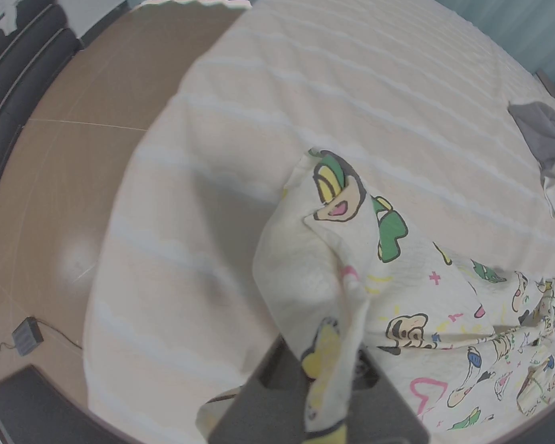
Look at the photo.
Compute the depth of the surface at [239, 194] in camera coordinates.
17.7 centimeters

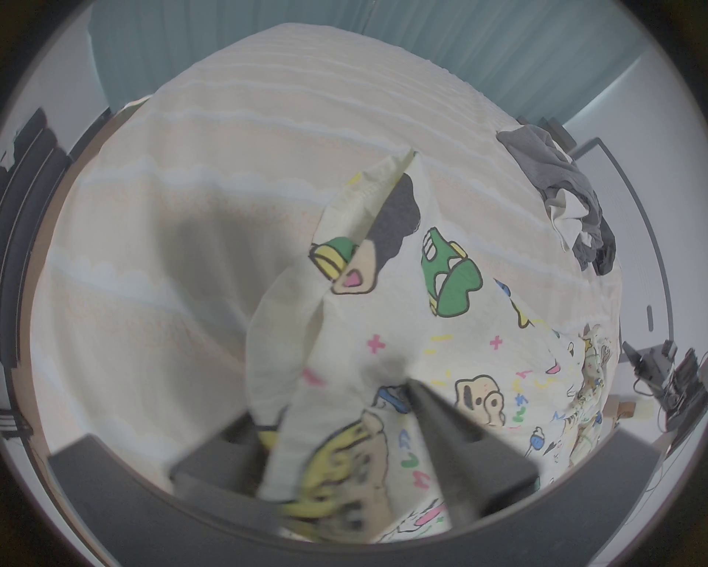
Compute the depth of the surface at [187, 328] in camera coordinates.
6.8 centimeters

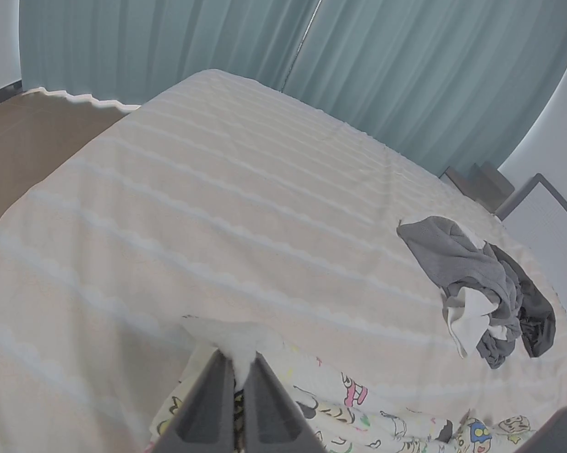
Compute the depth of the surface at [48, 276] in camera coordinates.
14.9 centimeters

